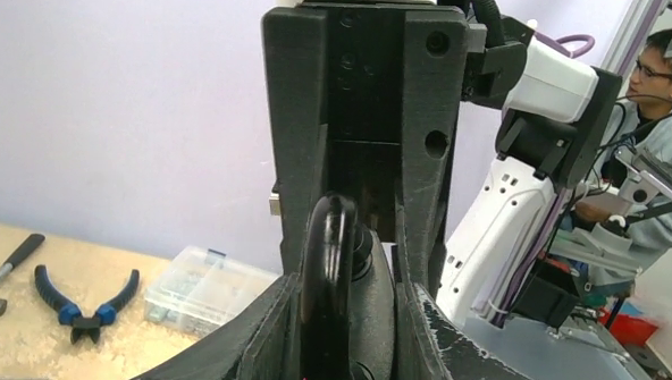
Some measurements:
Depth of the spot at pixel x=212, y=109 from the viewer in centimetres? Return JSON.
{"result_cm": 71.5}
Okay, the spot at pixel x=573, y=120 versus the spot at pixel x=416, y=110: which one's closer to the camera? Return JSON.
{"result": "spot at pixel x=416, y=110"}
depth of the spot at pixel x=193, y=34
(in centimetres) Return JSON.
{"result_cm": 67.6}
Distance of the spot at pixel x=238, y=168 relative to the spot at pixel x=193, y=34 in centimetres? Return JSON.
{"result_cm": 19.5}
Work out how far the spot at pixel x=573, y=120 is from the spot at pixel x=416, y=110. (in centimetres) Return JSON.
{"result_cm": 36.7}
